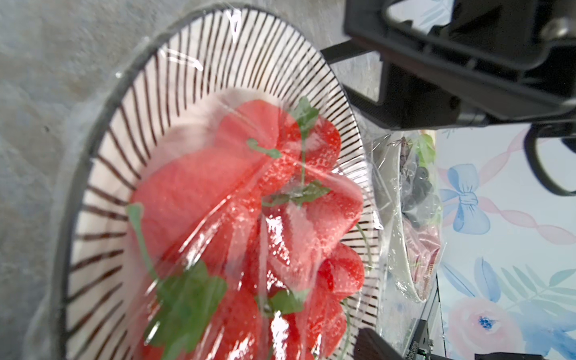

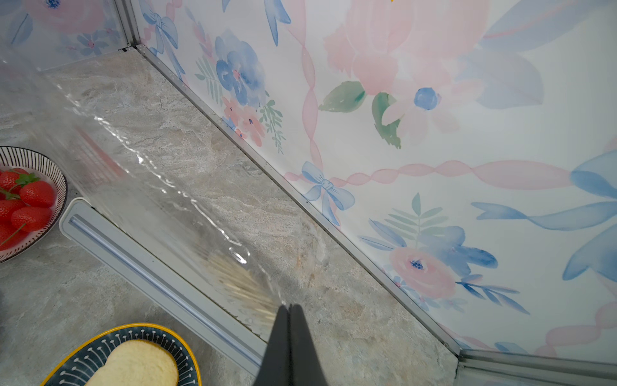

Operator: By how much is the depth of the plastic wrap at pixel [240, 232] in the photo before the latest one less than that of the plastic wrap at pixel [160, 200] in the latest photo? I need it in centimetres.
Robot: 35.5 centimeters
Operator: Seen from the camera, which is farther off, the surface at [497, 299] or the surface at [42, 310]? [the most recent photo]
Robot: the surface at [497, 299]
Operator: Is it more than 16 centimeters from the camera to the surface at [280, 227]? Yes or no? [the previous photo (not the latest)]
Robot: no
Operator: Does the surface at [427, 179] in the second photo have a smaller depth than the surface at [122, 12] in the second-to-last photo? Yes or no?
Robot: no
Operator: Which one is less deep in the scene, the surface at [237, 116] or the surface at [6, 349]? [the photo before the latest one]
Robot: the surface at [6, 349]
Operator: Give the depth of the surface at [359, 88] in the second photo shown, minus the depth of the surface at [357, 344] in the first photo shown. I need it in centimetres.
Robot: 25.0 centimeters
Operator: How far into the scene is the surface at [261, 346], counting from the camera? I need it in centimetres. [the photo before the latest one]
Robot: about 9.0 centimeters
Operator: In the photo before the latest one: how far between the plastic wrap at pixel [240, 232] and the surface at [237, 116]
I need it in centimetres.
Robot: about 4.7 centimeters
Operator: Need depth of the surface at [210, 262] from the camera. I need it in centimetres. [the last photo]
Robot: about 42.8 centimeters
